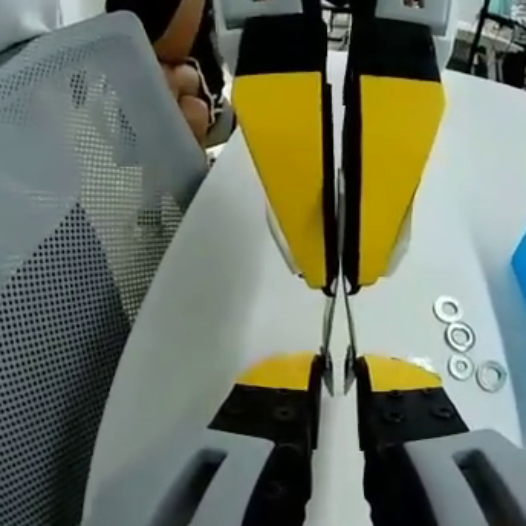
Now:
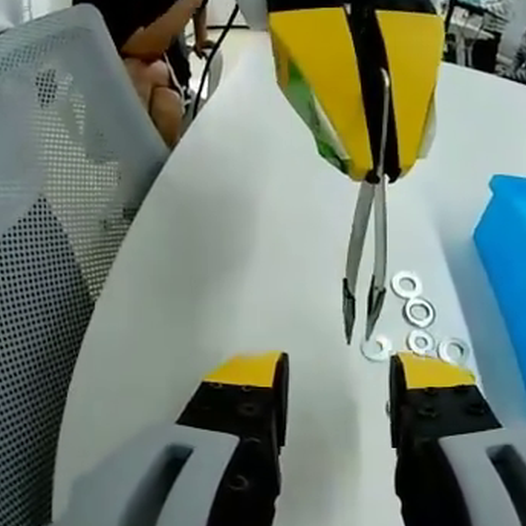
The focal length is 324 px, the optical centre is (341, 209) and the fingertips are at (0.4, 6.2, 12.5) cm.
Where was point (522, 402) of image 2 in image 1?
out of view
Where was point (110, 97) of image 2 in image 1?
[150, 105]
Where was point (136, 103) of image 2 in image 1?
[176, 113]
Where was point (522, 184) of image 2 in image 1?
out of view
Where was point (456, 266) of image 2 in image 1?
[496, 291]
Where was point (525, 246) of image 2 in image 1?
out of view
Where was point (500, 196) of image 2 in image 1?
out of view
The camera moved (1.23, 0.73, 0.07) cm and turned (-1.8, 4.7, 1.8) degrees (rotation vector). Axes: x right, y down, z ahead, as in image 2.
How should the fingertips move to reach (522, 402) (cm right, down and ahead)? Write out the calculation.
In image 1: out of view, so can't triangulate
Estimated depth ≈ 13.4 cm
Right of the camera ≈ 10.0 cm
Down from the camera ≈ 10.6 cm
From the fingertips = (right, down, depth) - fingertips = (10.0, 10.6, 13.4) - (0.4, 6.2, 12.5) = (9.6, 4.4, 0.9) cm
Is that point where the fingertips would close? no
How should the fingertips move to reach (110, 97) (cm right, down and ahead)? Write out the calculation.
In image 1: (150, 105)
Lens distortion: too large to triangulate
Estimated depth ≈ 19.6 cm
Right of the camera ≈ -18.1 cm
Down from the camera ≈ -8.9 cm
From the fingertips = (right, down, depth) - fingertips = (-18.1, -8.9, 19.6) - (0.4, 6.2, 12.5) = (-18.5, -15.1, 7.1) cm
Is that point where the fingertips would close? no
